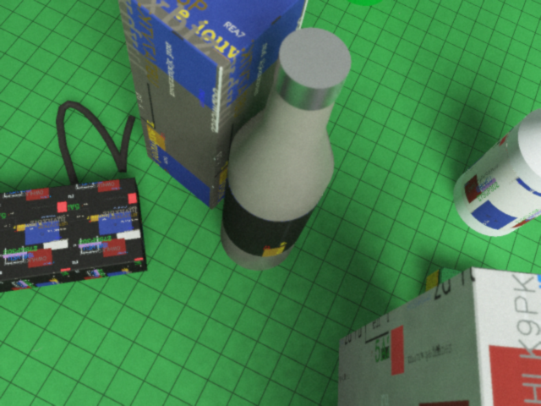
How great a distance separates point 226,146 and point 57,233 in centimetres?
14.0

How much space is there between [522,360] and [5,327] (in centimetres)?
33.9

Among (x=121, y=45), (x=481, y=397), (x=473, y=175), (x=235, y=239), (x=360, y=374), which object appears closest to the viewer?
(x=481, y=397)

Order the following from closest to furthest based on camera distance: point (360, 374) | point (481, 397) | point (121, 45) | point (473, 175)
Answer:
point (481, 397), point (360, 374), point (473, 175), point (121, 45)

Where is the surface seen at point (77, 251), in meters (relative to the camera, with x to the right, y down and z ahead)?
(-0.136, 0.034, 0.381)

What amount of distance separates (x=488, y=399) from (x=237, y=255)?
23.6 cm

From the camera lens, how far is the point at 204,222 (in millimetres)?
433

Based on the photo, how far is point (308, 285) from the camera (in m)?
0.424

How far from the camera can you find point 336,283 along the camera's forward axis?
0.427 metres

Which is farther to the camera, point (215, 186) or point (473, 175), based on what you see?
point (473, 175)

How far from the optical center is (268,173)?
0.280 meters

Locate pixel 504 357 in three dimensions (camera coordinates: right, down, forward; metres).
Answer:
(0.086, 0.057, 0.200)

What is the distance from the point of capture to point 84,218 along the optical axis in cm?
39.0

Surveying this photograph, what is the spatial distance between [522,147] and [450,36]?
0.208m

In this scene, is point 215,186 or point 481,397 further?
point 215,186

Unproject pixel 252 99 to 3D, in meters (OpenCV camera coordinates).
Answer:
(-0.011, -0.063, 0.330)

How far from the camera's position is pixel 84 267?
37.7cm

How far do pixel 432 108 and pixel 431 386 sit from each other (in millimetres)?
323

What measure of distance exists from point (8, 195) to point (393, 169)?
0.309 metres

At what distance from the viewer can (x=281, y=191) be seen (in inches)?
11.29

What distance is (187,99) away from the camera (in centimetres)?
31.2

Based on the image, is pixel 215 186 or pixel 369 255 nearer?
pixel 215 186

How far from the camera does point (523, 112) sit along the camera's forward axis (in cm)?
51.3
